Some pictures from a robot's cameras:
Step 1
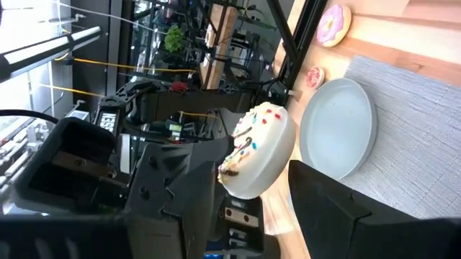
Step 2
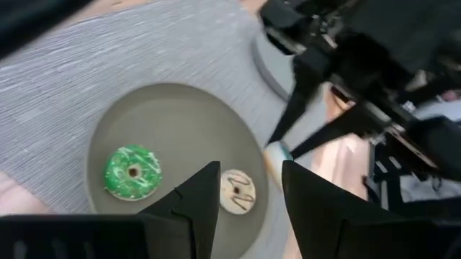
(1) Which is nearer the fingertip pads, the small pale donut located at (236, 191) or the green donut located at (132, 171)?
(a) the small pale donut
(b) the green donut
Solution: b
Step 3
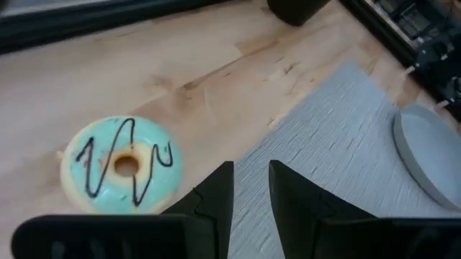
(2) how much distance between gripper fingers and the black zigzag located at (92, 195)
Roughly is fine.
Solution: 4 inches
